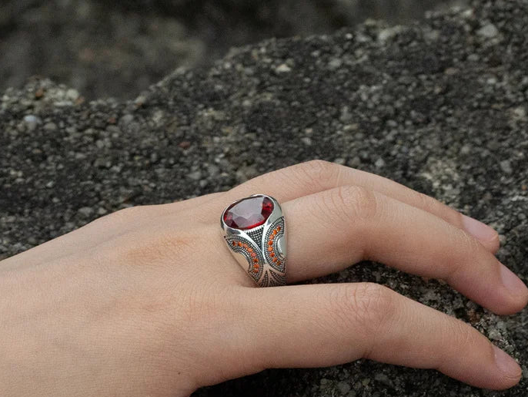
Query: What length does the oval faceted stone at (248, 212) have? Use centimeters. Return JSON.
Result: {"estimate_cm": 1.3}
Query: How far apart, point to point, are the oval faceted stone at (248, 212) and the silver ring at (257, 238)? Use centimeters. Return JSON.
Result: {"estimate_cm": 0.9}
